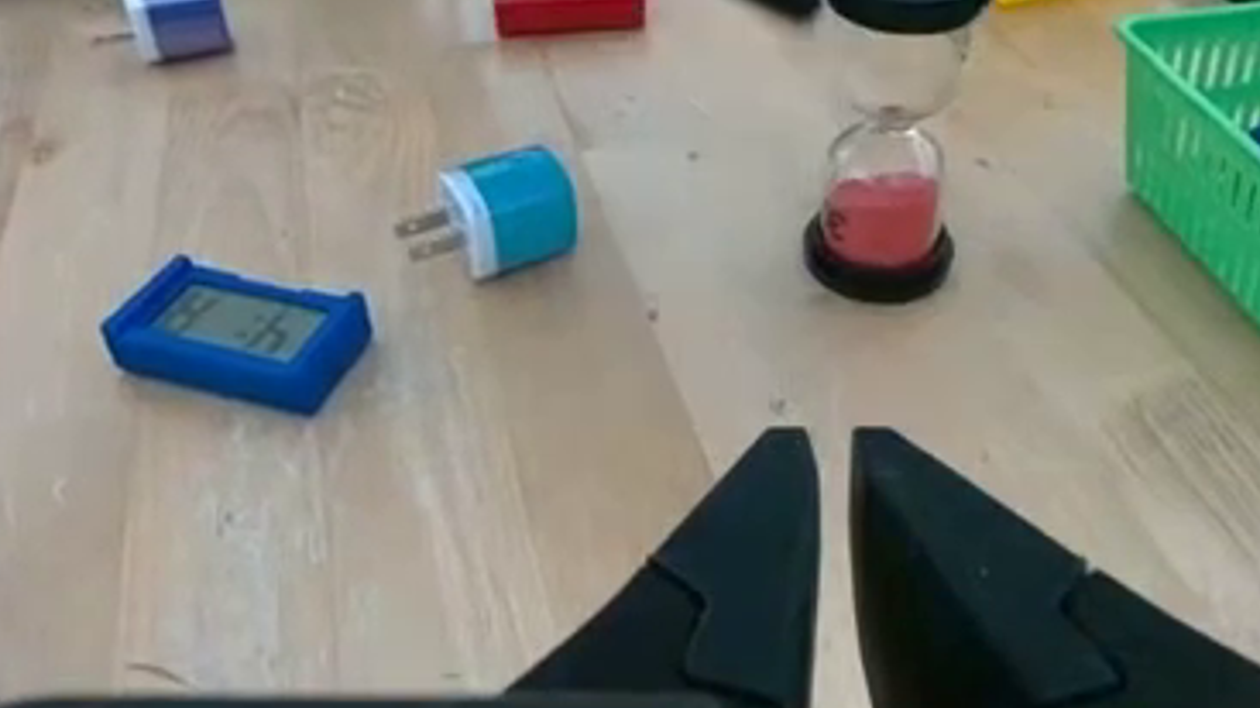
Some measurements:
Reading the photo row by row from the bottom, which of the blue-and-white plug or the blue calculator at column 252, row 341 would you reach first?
The blue calculator.
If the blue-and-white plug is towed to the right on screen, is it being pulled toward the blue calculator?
No.
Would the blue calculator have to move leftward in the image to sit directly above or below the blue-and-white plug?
No.
